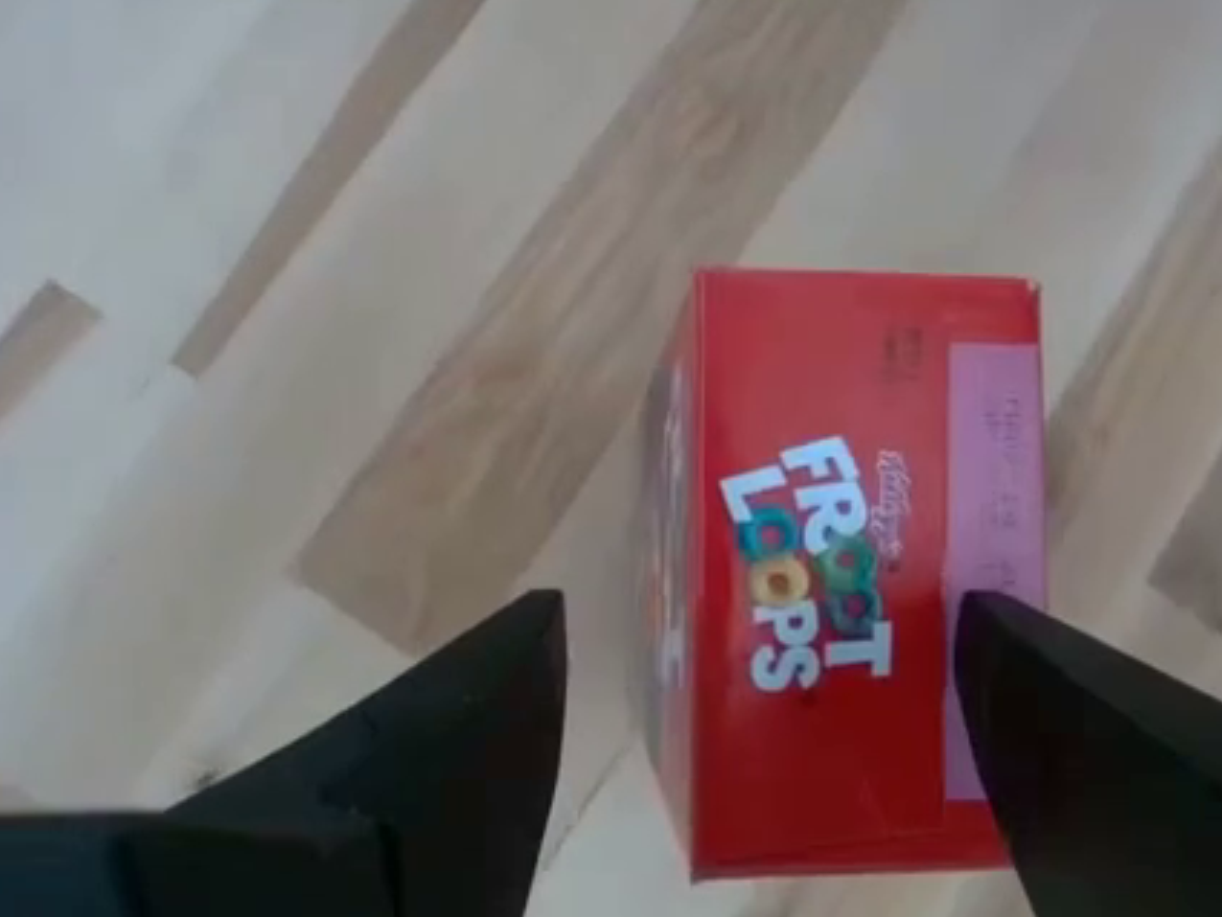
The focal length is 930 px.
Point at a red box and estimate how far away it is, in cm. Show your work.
Location: (846, 395)
Opposite edges: (845, 274), (845, 869)
Size in pixels = 869 - 274 = 595 px
Physical size ~ 7.0 cm
Distance = focal length * physical size / size in pixels = 930 * 7.0 / 595 = 10.9 cm
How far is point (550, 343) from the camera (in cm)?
23.0
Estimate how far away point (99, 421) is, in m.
0.219
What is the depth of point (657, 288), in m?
0.234
